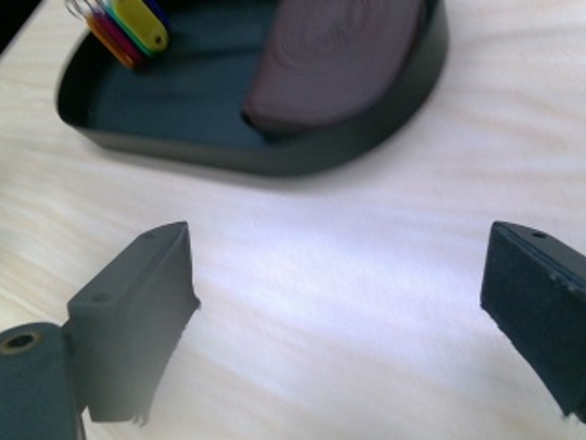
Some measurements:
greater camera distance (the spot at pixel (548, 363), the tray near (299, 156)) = The tray near (299, 156)
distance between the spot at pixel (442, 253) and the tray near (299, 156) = 3.1 in
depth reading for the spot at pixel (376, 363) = 6.0 in
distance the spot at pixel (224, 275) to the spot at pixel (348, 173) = 3.2 in
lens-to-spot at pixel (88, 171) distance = 11.7 in
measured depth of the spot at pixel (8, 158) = 14.4 in
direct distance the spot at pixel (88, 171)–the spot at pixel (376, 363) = 9.9 in
